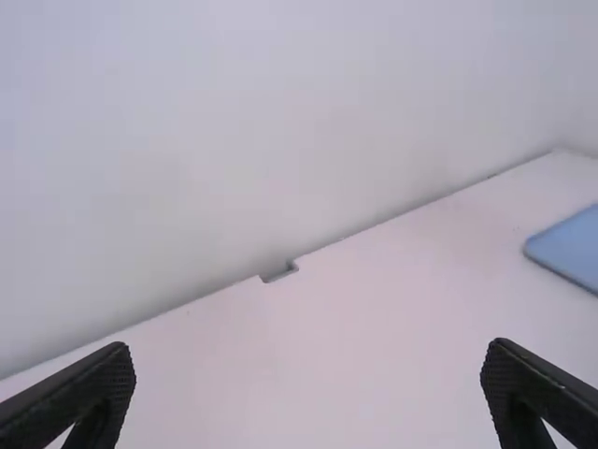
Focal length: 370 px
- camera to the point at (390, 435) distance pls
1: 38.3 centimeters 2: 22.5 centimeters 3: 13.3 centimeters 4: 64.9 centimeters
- 1
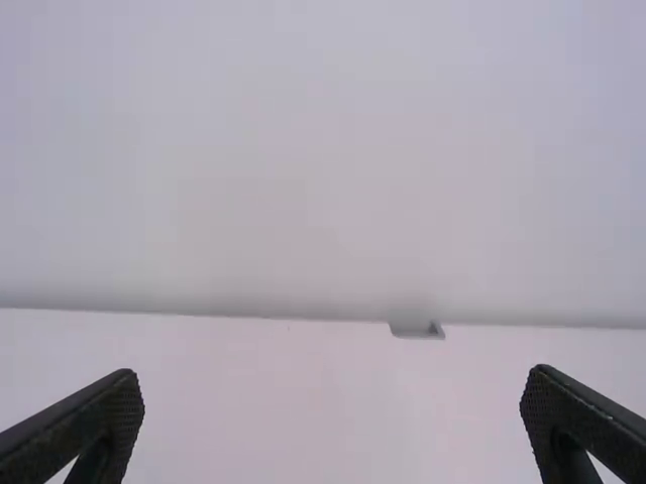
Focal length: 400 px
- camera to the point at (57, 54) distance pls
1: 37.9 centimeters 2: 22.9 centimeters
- 1
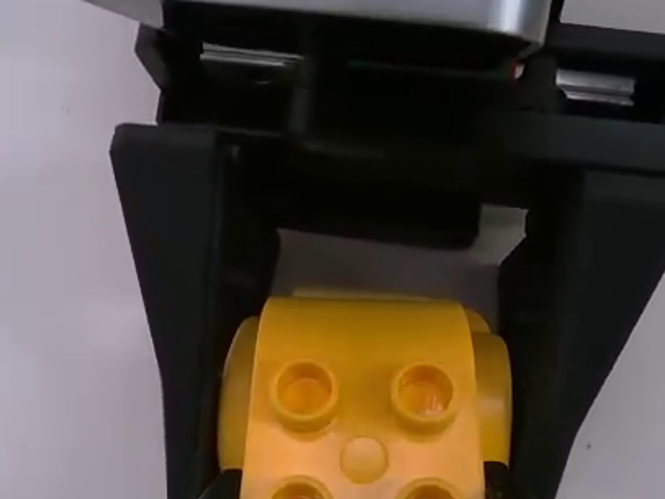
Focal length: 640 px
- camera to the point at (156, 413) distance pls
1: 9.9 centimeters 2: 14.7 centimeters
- 2
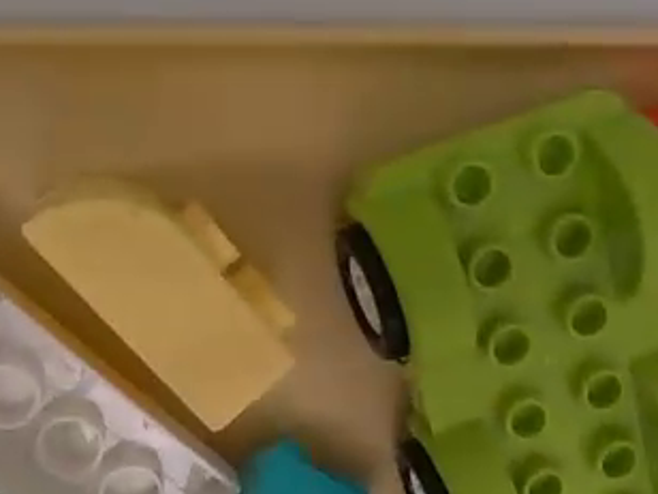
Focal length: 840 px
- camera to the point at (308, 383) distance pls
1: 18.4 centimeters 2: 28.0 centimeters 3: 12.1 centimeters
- 1
